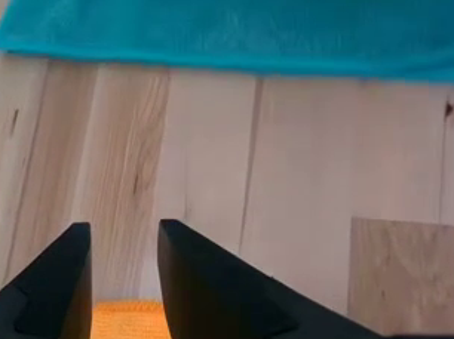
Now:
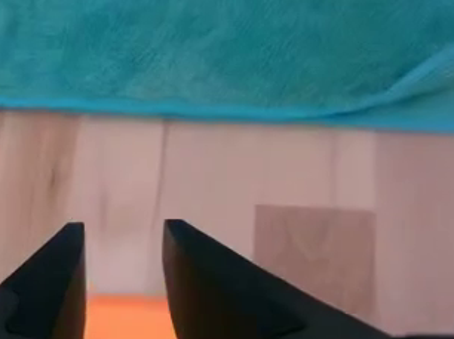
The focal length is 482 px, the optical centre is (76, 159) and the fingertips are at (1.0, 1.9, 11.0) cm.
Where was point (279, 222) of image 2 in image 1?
[379, 235]
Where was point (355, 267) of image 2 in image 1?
out of view
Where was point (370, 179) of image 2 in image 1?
out of view
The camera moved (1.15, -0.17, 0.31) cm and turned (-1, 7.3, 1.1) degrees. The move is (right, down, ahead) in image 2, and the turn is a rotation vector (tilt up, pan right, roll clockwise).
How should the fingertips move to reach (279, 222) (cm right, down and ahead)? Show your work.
Match in image 1: (379, 235)
Lens distortion: small, but the shift is too small to rely on once the turn is undone
Depth ≈ 21.3 cm
Right of the camera = (x - centre x) × depth / focal length = (279 - 76) × 21.3 / 482 = 9.0 cm
Down from the camera = (y - centre y) × depth / focal length = (222 - 159) × 21.3 / 482 = 2.8 cm
From the fingertips = (right, down, depth) - fingertips = (9.0, 2.8, 21.3) - (1.0, 1.9, 11.0) = (8.0, 0.9, 10.3) cm
Between the fingers? no
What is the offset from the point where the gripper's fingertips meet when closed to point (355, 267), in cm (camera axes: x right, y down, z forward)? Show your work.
Match in image 1: out of view, so can't triangulate
Depth ≈ 19.9 cm
Right of the camera = (x - centre x) × depth / focal length = (355 - 76) × 19.9 / 482 = 11.5 cm
Down from the camera = (y - centre y) × depth / focal length = (267 - 159) × 19.9 / 482 = 4.5 cm
From the fingertips = (right, down, depth) - fingertips = (11.5, 4.5, 19.9) - (1.0, 1.9, 11.0) = (10.5, 2.6, 8.9) cm
Between the fingers? no
